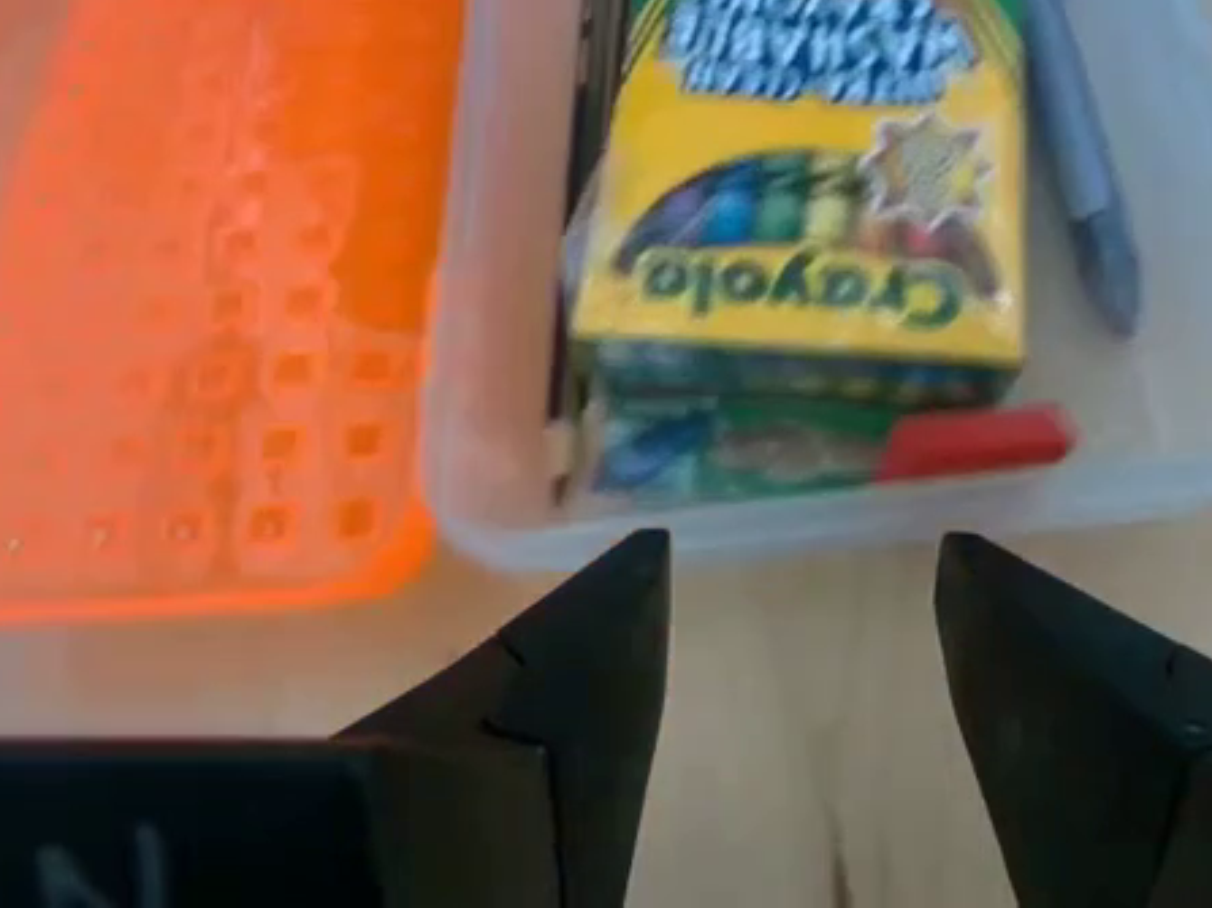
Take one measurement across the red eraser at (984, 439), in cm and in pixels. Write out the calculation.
True size ≈ 3.0 cm
Edges: (884, 450), (1071, 431)
Size in pixels = √((1071 - 884)² + (450 - 431)²) = 188 px
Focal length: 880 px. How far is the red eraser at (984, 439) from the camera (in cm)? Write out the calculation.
Depth = focal length · true size / size in pixels = 880 · 3.0 / 188 = 14.0 cm
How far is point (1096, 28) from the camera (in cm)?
18.3
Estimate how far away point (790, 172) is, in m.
0.14
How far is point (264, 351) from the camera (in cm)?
19.0
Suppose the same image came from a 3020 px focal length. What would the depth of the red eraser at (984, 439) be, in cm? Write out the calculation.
Depth = focal length · true size / size in pixels = 3020 · 3.0 / 188 = 48.2 cm
